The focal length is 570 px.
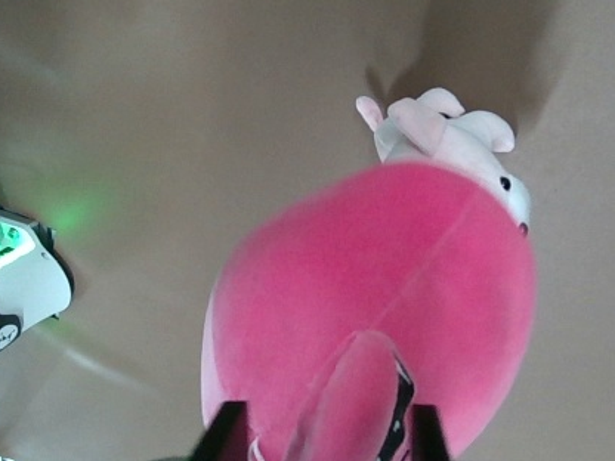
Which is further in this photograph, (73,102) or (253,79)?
(73,102)

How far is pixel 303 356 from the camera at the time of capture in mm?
164

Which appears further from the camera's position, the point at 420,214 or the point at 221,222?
the point at 221,222

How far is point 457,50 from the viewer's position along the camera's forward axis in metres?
0.47

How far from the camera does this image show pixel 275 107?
575 millimetres

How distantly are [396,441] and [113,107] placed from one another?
59.1cm

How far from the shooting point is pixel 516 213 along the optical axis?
404 mm

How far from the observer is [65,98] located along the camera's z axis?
68.7 centimetres

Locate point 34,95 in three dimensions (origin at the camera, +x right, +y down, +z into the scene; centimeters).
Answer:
(-31.7, -15.8, 70.5)

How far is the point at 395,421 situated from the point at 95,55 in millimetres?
586

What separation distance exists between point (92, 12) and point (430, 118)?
0.39m

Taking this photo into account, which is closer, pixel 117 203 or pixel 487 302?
pixel 487 302

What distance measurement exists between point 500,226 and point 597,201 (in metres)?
0.34

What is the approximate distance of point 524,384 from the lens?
625 mm

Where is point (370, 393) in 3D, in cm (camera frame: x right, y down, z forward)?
(1.8, 4.6, 15.8)

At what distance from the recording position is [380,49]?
1.634 feet

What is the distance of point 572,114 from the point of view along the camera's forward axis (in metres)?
0.46

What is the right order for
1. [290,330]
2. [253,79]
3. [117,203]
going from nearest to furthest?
1. [290,330]
2. [253,79]
3. [117,203]

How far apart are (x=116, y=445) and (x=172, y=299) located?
1.539 ft

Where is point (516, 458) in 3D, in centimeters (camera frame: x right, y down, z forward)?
(26.4, 28.9, 69.3)

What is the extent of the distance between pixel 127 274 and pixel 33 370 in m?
0.41

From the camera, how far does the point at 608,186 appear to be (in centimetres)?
47.6

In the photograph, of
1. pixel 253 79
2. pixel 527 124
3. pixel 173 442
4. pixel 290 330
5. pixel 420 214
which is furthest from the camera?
pixel 173 442
